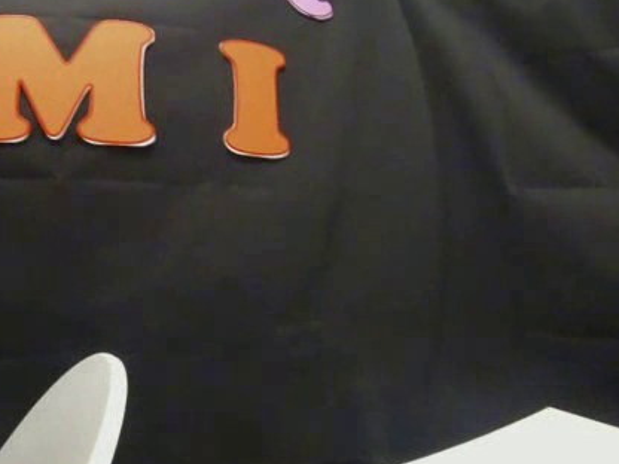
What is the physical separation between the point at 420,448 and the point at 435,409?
164 millimetres

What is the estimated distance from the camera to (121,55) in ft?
3.171

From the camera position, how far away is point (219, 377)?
1114mm

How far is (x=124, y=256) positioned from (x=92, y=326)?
0.195m

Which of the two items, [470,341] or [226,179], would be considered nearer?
[226,179]

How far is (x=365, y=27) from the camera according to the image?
4.441 ft

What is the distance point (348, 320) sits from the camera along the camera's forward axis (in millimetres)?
1295

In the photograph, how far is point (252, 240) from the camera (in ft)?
3.718

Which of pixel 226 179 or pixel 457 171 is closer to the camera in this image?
pixel 226 179

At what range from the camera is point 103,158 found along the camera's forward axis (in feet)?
3.140

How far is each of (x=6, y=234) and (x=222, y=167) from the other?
1.700ft

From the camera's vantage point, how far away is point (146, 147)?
3.298ft

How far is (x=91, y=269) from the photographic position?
3.126ft

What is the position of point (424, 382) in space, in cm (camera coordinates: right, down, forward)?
(41.7, 51.8, 146.8)

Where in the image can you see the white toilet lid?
(51, 440)

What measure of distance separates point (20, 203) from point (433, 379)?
136.5cm

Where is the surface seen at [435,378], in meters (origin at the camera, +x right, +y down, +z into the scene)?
(0.462, 0.512, 1.501)
